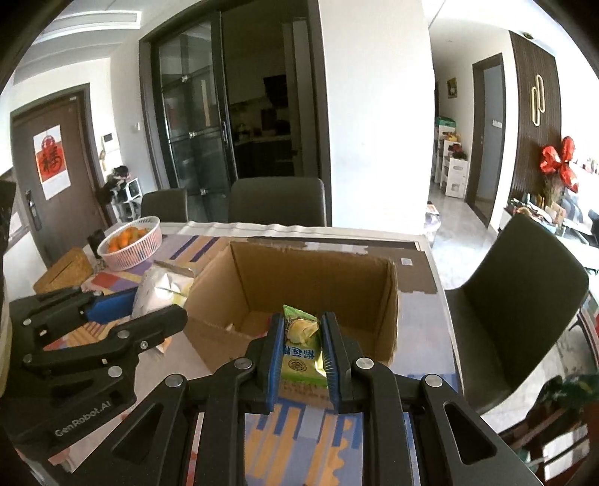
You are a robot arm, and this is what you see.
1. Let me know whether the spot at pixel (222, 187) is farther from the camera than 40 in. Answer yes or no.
yes
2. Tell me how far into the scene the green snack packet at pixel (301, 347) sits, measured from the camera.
approx. 3.9 in
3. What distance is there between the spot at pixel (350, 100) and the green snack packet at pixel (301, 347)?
approx. 51.4 in
